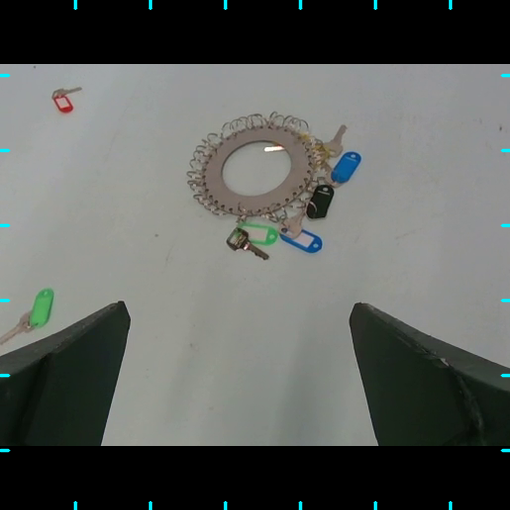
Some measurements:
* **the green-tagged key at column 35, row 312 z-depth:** 17 inches
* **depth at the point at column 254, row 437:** 13 inches
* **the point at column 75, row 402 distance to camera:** 4 inches
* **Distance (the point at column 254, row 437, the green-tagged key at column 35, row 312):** 11 inches
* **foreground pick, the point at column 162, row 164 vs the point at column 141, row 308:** the point at column 141, row 308
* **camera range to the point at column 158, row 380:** 15 inches
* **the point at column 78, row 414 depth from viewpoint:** 4 inches
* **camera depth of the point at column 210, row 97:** 22 inches
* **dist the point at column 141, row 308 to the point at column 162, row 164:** 8 inches
